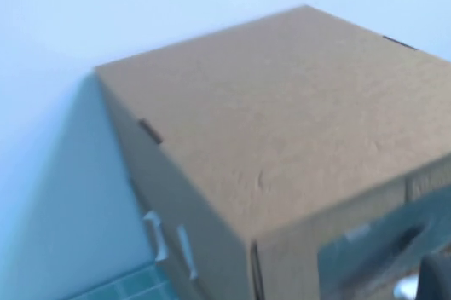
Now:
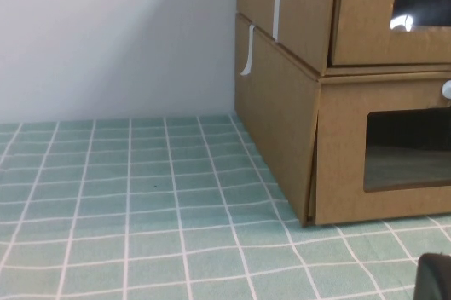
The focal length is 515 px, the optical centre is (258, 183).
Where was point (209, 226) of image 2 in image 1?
out of view
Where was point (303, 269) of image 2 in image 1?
out of view
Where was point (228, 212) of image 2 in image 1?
out of view
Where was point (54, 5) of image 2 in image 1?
out of view
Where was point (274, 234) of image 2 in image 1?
out of view
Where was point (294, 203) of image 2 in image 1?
out of view
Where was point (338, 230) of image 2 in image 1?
out of view
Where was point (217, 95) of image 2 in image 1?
[133, 254]
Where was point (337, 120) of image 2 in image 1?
out of view
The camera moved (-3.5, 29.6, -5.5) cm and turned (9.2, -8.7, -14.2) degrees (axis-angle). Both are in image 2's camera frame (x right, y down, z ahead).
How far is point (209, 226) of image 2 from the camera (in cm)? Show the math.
Same point in image 1: out of view, so can't triangulate
Estimated depth ≈ 46.7 cm
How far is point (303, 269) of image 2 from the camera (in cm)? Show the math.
Same point in image 1: out of view, so can't triangulate
Estimated depth ≈ 41.3 cm
